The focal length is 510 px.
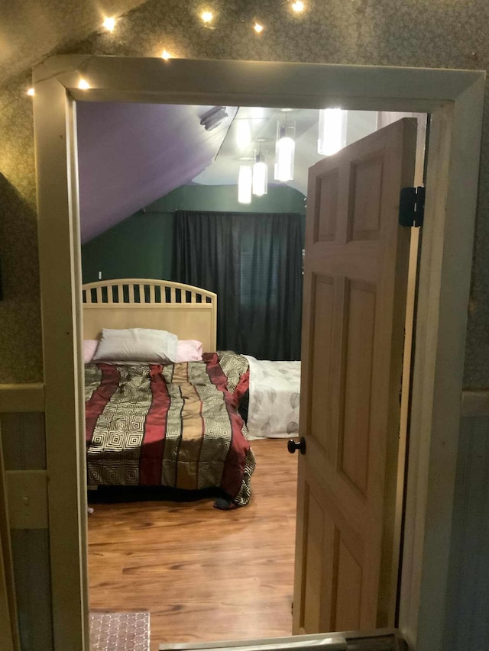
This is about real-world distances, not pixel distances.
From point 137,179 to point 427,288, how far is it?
2.91m

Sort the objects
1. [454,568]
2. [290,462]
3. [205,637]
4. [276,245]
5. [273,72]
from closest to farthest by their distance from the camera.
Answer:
[273,72]
[454,568]
[205,637]
[290,462]
[276,245]

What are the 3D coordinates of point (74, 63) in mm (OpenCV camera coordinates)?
(-360, -555, 1074)

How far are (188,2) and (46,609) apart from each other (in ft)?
4.81

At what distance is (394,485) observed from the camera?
1.38 m

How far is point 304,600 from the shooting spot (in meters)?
2.02

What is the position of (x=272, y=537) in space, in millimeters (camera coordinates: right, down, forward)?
(166, 1263, 3016)

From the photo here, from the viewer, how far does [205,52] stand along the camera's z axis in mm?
1110

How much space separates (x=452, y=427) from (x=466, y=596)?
50 centimetres

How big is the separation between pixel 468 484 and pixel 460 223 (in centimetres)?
67

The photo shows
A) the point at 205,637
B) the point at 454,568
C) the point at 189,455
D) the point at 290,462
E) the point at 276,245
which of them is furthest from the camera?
the point at 276,245

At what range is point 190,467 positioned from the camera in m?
3.26

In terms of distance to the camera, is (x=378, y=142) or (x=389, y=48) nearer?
(x=389, y=48)

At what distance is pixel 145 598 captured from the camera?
2475 mm

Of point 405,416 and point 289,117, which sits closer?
point 405,416

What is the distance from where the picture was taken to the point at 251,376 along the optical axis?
15.1 ft

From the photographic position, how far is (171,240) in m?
5.67

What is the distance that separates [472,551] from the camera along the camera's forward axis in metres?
1.34

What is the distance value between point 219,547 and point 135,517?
59 cm

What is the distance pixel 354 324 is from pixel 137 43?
955mm

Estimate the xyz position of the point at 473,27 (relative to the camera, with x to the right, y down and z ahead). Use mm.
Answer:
(518, -674, 1147)

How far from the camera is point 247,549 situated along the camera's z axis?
114 inches
